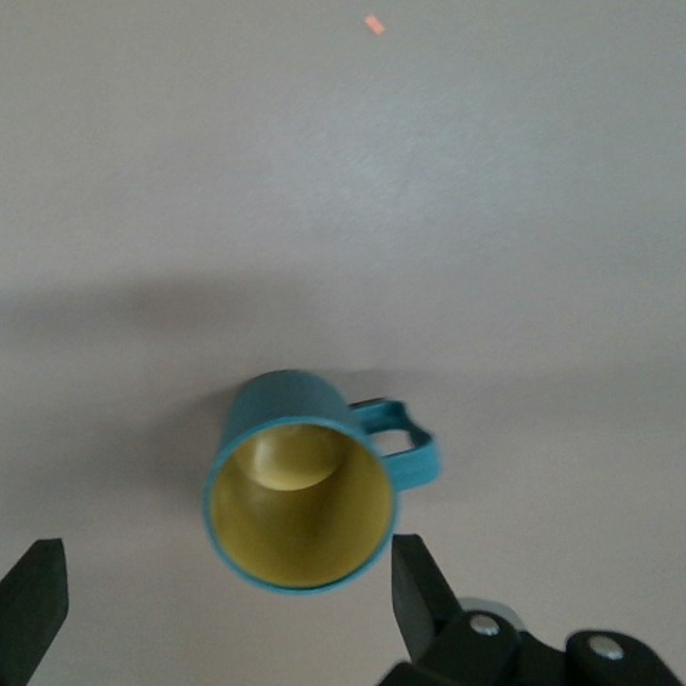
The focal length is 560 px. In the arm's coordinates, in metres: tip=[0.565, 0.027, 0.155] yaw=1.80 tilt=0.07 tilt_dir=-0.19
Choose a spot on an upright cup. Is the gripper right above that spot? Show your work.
Upright cup: pixel (305, 482)
Going straight down, the gripper lands at: (252, 401)
Gap right in the image ~ 0.031 m
Gap up in the image ~ -0.049 m
Image right, in the arm's axes = (cos(yaw), sin(yaw)) = (cos(1.80), sin(1.80)) = (-0.227, 0.974)
Image up, in the arm's axes = (-sin(yaw), cos(yaw)) = (-0.974, -0.227)
Move = gap right * image right + gap up * image up = 0.031 * (-0.227, 0.974) + (-0.049) * (-0.974, -0.227) = (0.041, 0.041) m
Target = tip + move = (0.565, 0.027) + (0.041, 0.041) = (0.606, 0.068) m
Distance to move = sqrt(0.041**2 + 0.041**2) = 0.058 m
Lined up (within 0.02 m)? 0.058 >= 0.02, so no
